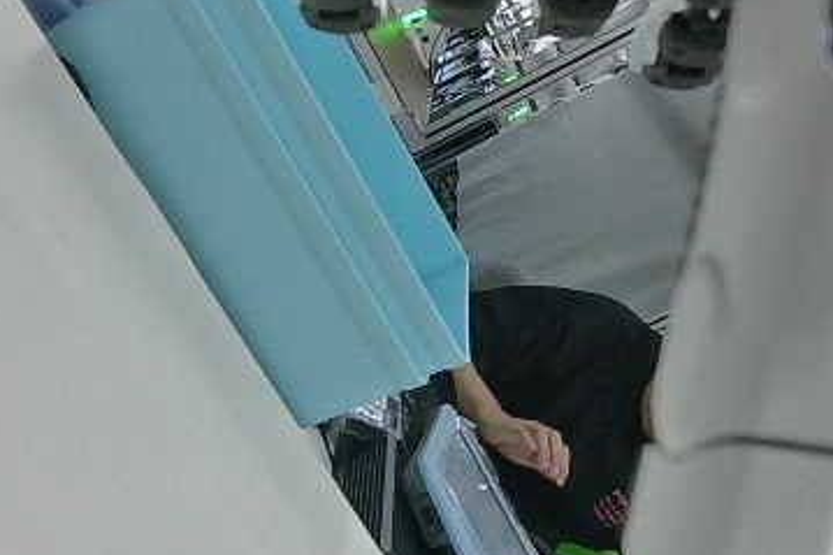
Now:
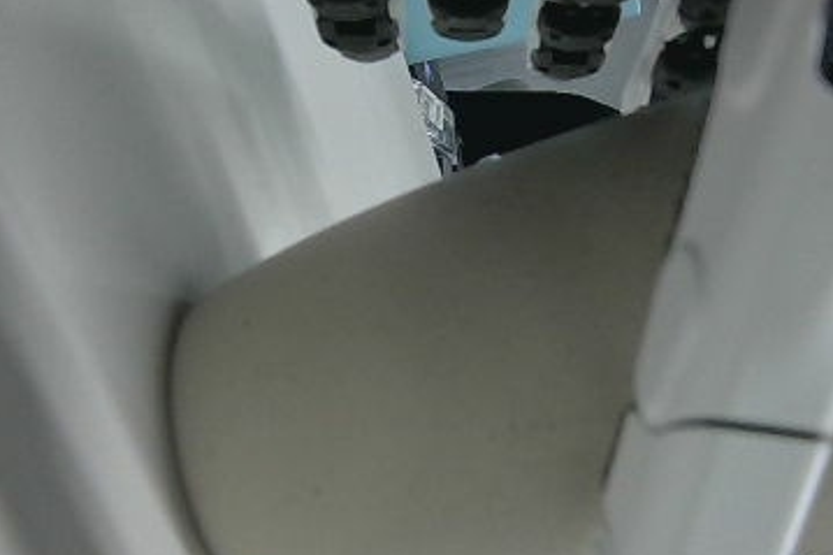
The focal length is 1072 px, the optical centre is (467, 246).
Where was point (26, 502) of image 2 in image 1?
out of view
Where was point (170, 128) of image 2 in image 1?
out of view
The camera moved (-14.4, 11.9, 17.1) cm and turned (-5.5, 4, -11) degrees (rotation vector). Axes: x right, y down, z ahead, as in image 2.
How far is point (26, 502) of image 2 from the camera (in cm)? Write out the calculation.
In image 1: out of view, so can't triangulate
Depth ≈ 12.5 cm
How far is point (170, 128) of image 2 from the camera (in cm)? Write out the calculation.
In image 1: out of view, so can't triangulate
Depth ≈ 19.9 cm
